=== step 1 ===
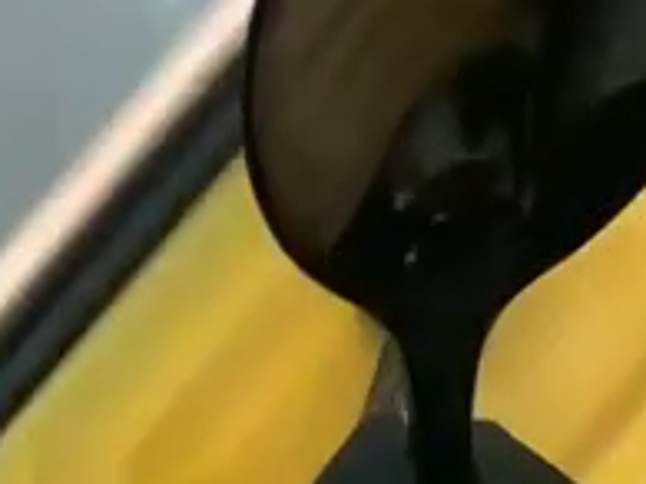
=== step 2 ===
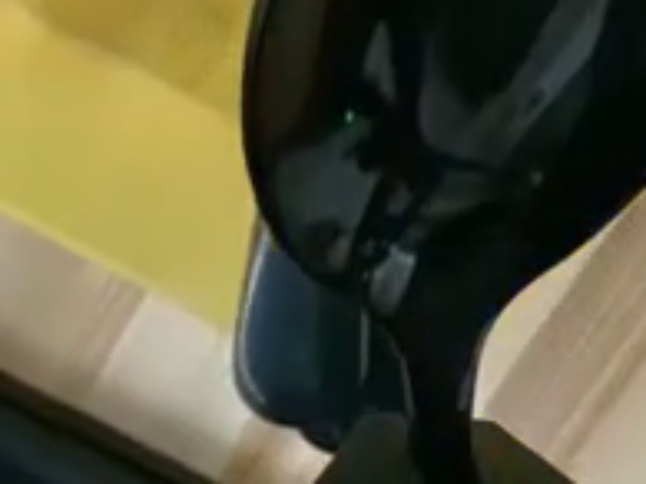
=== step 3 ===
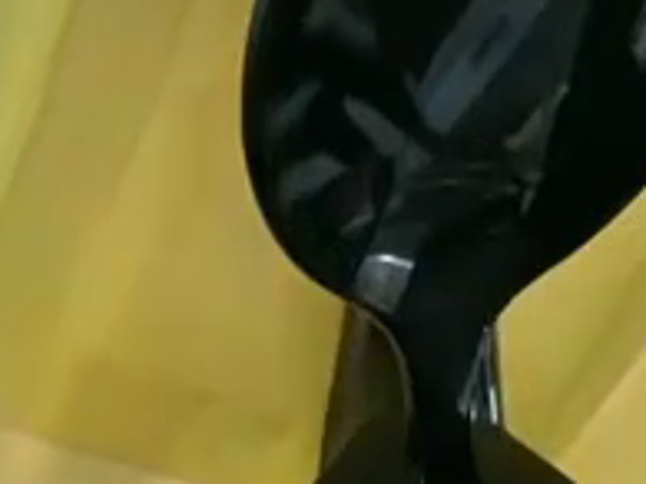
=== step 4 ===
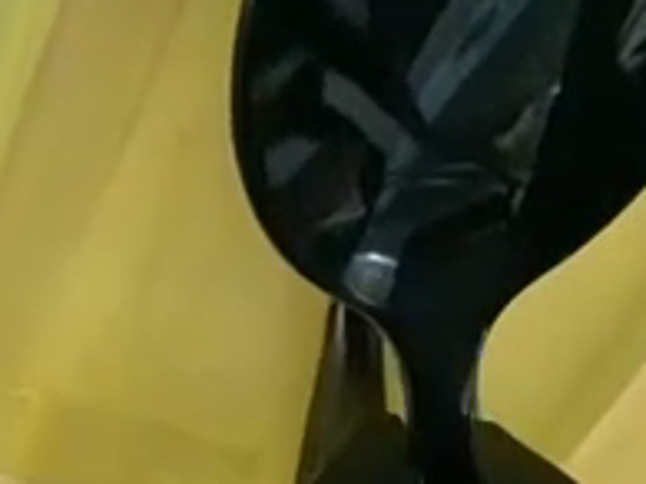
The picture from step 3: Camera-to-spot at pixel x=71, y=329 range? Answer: 7 in
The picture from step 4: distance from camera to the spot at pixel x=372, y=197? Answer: 3 in
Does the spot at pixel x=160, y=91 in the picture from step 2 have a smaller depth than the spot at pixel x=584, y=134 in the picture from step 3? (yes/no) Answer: no
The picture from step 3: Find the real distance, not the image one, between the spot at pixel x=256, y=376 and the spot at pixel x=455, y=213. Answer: 4 in
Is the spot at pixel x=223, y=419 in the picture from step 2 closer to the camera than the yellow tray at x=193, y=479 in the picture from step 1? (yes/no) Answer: yes
